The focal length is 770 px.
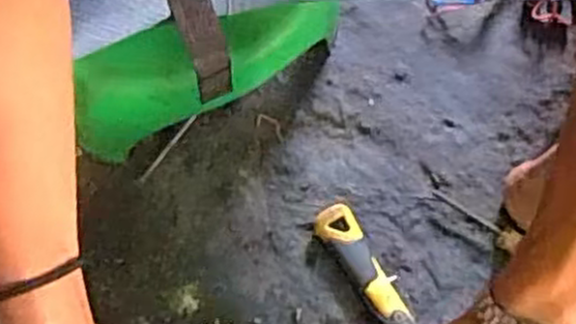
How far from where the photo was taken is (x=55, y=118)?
1.185ft

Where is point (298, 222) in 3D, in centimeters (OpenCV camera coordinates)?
(0.9, 5.4, 68.4)

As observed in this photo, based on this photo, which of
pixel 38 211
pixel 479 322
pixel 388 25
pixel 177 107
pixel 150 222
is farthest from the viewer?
pixel 388 25

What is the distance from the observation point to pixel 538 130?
71.2 cm

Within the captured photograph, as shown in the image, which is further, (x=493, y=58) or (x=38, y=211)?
(x=493, y=58)

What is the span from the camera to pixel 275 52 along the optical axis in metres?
0.587

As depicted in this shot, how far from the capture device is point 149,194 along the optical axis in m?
0.669

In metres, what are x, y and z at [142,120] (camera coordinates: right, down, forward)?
(-0.112, -0.032, 0.592)

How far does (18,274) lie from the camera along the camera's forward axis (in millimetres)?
342

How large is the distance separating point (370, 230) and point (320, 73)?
155 millimetres

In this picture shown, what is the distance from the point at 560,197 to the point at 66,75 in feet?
0.810

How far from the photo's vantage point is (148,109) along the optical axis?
1.899ft

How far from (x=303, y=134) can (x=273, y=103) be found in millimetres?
41

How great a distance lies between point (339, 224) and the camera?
66.4 centimetres

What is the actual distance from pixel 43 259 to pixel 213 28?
166 millimetres

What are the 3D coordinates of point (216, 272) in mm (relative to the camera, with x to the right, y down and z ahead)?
(-61, 94, 661)

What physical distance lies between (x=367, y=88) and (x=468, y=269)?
0.614 ft

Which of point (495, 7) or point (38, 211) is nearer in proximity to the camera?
point (38, 211)

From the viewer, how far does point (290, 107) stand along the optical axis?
0.713m

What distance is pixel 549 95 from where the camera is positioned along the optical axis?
0.720m

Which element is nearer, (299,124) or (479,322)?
(479,322)

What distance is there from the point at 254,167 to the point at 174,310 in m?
0.144

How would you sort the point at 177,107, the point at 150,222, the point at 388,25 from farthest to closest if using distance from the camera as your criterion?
the point at 388,25, the point at 150,222, the point at 177,107
